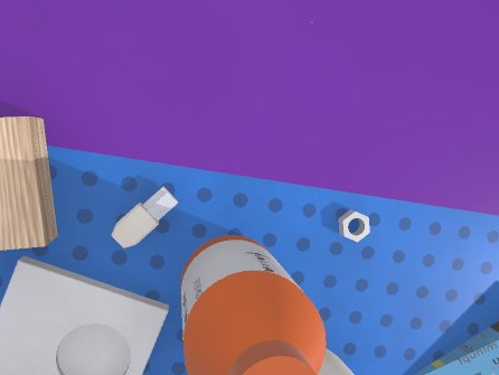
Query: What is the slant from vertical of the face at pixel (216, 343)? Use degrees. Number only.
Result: 30
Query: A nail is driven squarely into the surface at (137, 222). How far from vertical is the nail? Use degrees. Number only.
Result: 0
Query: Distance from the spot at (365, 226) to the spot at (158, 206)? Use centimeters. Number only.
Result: 11.9
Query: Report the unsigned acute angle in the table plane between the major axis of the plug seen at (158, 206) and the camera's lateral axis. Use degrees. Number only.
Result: 41
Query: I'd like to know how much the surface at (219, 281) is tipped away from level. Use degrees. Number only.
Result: 90
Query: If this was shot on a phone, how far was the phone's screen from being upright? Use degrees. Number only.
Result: 80
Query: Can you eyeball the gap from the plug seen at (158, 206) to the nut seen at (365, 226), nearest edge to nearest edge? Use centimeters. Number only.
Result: 9.5
